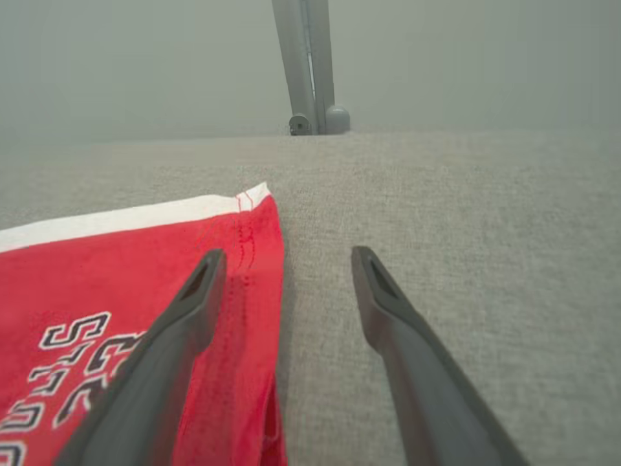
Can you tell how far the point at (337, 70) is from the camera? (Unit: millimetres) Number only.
485
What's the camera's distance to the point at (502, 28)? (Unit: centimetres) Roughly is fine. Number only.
41
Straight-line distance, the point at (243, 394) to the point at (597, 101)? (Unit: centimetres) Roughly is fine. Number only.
58
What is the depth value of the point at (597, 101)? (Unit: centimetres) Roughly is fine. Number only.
45
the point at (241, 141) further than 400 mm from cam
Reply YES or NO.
NO
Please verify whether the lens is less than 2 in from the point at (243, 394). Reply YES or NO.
NO
